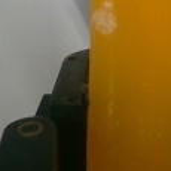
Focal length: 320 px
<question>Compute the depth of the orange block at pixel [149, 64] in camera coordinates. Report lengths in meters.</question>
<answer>0.076</answer>
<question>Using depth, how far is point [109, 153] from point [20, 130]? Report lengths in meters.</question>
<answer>0.021</answer>
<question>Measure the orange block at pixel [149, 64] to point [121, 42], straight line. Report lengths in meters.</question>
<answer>0.009</answer>
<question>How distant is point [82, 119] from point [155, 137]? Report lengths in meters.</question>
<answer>0.018</answer>
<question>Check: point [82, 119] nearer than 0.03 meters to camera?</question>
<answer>No</answer>
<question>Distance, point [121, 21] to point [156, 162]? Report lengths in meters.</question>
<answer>0.034</answer>
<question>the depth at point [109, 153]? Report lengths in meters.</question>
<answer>0.077</answer>
